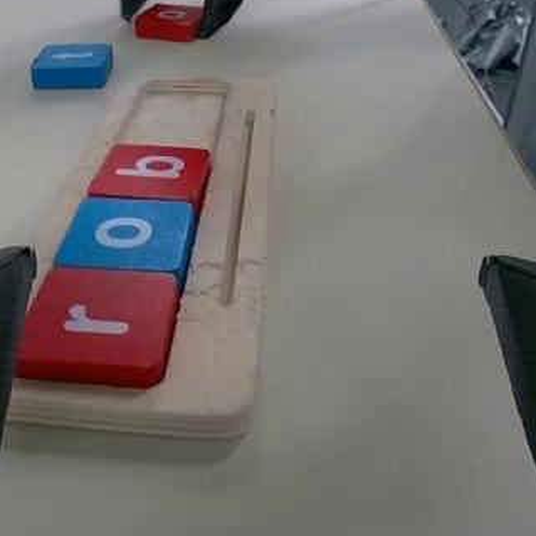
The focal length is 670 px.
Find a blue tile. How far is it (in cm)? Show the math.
Position in the image: (115, 234)
Opposite edges: (71, 225), (190, 245)
Span in the image = √((190 - 71)² + (245 - 225)²) = 121 px
Real span ≈ 2.9 cm
Depth = focal length · real span / span in the image = 670 · 2.9 / 121 = 16.1 cm
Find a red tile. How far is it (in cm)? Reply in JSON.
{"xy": [99, 326], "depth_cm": 13.0}
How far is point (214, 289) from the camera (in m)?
0.146
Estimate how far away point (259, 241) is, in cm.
16.2
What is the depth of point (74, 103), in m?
0.256
